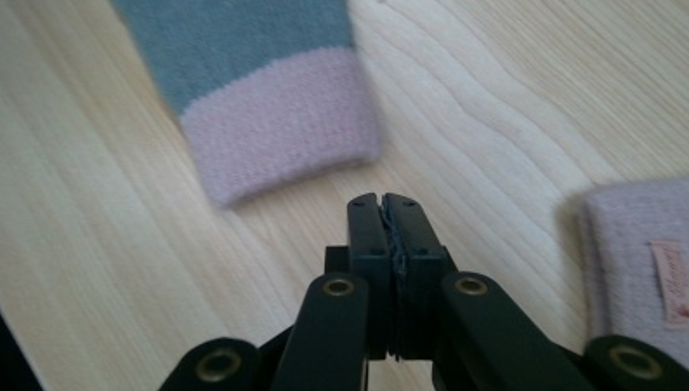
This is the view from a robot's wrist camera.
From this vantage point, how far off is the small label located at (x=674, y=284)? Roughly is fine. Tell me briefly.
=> In camera coordinates, the small label located at (x=674, y=284) has a depth of 6 inches.
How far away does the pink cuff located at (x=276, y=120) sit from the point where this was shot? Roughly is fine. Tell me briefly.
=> The camera is separated from the pink cuff located at (x=276, y=120) by 6 inches.
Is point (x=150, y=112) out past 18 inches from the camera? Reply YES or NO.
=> NO
